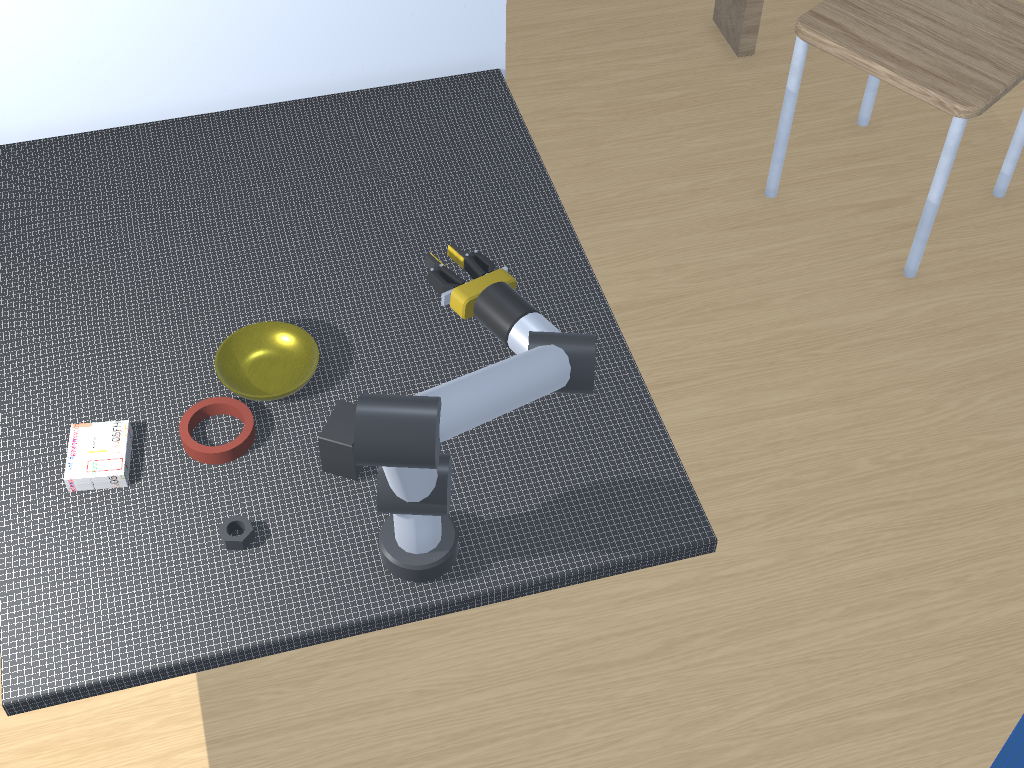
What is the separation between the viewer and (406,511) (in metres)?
1.587

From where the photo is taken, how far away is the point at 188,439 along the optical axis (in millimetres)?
1795

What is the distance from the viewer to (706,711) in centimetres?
224.9

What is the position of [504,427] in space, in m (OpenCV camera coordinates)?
(-0.010, 0.060, 1.848)

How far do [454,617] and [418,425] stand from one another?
1.075 meters

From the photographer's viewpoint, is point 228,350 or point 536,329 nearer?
point 536,329

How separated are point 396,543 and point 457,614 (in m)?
0.723

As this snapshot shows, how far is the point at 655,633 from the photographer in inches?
92.40

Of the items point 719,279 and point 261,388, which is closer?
point 261,388

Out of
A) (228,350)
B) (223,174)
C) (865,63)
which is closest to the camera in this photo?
(228,350)

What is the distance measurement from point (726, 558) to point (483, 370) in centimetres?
108.1

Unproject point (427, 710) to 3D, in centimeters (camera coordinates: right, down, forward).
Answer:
(-14.1, 54.6, 224.2)

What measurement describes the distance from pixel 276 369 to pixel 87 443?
279 mm

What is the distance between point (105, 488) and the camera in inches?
69.58

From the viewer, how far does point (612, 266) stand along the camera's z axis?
2.964 m

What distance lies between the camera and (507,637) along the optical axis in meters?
2.337

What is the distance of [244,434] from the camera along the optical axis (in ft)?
5.913
